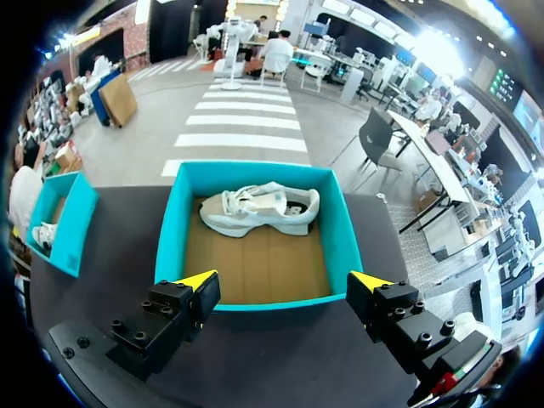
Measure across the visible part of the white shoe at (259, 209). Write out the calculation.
Real size ≈ 27.2 cm
Opposite edges: (200, 212), (318, 207)
Apparent size = √((318 - 200)² + (212 - 207)²) = 118 px
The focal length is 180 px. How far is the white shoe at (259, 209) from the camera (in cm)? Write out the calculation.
Depth = focal length · real size / apparent size = 180 · 27.2 / 118 = 41.5 cm
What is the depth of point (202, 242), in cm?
40.5
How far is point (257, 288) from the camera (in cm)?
37.9
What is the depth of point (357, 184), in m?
1.841
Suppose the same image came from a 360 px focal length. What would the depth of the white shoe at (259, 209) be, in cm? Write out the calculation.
Depth = focal length · real size / apparent size = 360 · 27.2 / 118 = 83.0 cm
